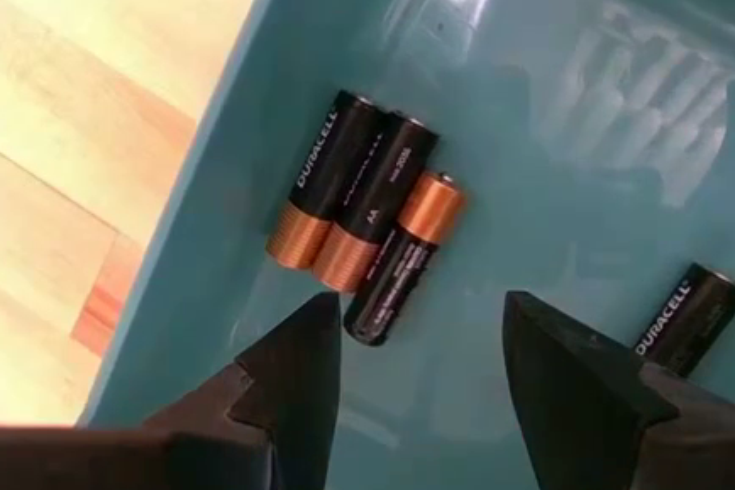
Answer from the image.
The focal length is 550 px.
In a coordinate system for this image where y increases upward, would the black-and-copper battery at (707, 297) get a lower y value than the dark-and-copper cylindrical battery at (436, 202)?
yes
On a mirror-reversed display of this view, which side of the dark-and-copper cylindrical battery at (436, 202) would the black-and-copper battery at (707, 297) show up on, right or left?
left
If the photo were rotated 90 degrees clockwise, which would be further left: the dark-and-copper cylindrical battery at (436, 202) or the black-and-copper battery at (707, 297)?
the black-and-copper battery
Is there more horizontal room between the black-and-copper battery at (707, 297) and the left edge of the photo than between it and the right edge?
yes
